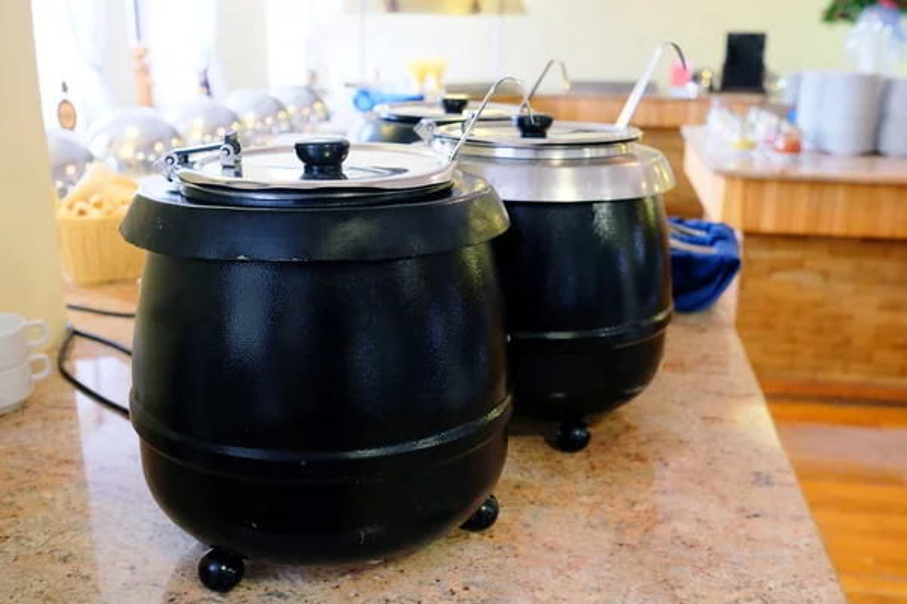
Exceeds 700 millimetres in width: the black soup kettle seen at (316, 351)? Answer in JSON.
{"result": false}
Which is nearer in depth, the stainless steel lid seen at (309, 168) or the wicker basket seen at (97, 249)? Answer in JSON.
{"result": "stainless steel lid"}
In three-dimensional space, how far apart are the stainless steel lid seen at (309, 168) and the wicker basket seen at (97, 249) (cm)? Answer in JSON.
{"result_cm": 76.5}
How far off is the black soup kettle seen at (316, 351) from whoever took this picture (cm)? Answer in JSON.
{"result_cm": 111.4}
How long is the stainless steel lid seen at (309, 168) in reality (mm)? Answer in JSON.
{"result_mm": 252}
